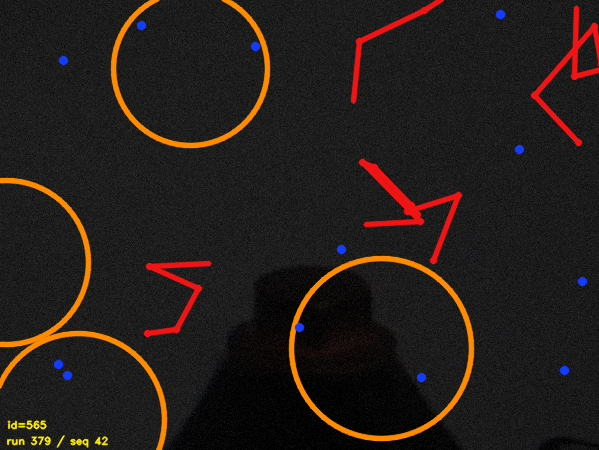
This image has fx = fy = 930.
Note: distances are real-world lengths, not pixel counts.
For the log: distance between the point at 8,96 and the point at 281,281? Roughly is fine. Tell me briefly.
Around 0.52 m, point to point.
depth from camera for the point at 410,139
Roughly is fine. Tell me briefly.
Its depth is about 0.65 m.
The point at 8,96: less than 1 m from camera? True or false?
True
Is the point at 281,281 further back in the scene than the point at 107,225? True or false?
False
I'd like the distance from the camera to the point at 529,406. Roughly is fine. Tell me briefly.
Roughly 0.69 m from the viewpoint.
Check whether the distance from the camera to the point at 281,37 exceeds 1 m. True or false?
False
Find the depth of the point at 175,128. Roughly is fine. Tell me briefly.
0.69 m from the camera.
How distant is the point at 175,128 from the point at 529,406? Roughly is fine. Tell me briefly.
Somewhere around 0.33 m.
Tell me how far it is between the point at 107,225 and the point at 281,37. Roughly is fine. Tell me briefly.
It's about 0.18 m.
